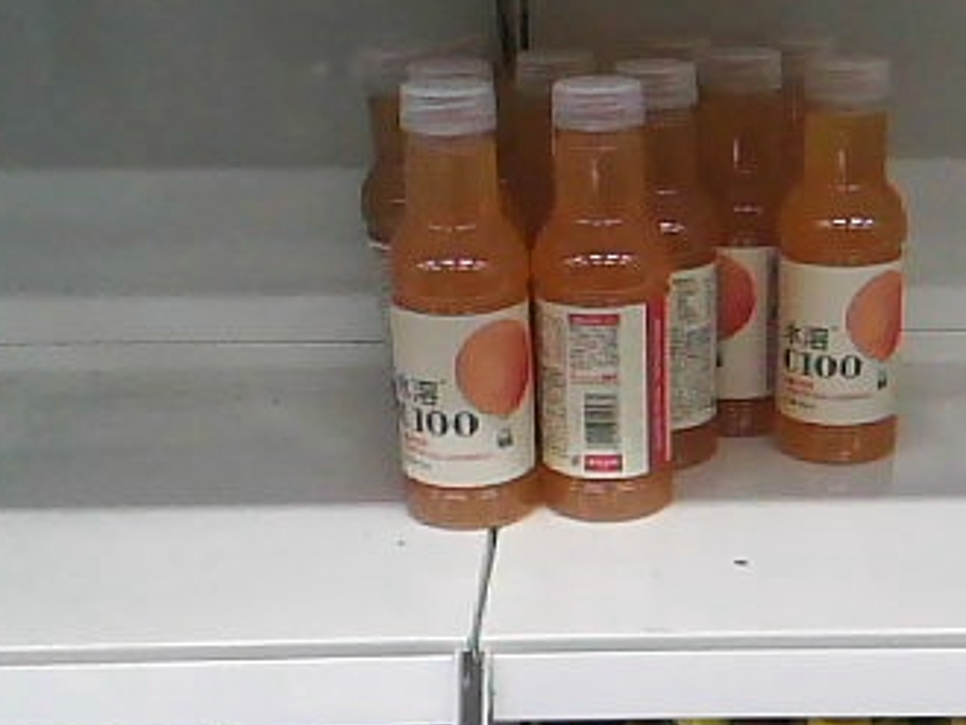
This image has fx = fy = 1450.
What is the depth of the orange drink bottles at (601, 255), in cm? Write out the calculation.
Physical size ≈ 19.9 cm
Edge pixels: (601, 74), (601, 521)
Size in pixels = 521 - 74 = 447 px
Distance from the camera = focal length * physical size / size in pixels = 1450 * 19.9 / 447 = 64.6 cm
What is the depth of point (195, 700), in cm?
57.4
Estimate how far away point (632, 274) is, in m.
0.634
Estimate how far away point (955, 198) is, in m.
0.852
